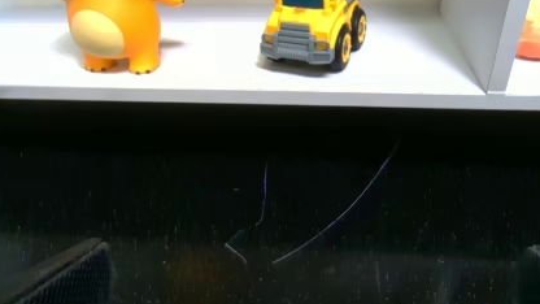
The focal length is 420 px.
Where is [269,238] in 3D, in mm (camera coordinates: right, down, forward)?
(0, 64, 315)

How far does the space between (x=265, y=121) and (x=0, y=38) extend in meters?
0.274

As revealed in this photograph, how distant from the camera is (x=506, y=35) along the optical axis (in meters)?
0.263

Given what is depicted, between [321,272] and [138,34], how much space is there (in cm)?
21.8

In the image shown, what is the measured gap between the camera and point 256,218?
33.3 centimetres

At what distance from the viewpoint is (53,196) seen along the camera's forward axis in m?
0.371

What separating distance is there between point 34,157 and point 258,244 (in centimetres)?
25.8

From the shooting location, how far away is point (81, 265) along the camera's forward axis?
89 millimetres

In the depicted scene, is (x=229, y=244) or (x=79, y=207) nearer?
(x=229, y=244)

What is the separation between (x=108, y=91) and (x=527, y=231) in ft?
1.083

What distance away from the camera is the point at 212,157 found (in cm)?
40.5

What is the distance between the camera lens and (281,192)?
35.7 cm

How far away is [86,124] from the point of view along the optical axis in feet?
1.546

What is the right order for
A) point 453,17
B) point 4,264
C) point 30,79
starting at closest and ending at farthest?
point 4,264
point 30,79
point 453,17

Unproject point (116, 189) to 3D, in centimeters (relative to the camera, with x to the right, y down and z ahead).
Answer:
(-13.3, 3.2, 37.4)

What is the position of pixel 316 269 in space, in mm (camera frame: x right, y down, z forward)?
(32, 80, 288)

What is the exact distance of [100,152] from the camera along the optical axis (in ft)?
1.385

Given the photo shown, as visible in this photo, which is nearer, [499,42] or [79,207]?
[499,42]

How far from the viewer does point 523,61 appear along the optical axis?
31.4 cm

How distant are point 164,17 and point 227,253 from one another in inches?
10.57

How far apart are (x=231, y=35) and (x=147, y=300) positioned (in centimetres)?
23.8

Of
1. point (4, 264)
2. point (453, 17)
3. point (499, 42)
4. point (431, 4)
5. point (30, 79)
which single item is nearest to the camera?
point (499, 42)

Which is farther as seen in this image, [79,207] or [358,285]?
[79,207]
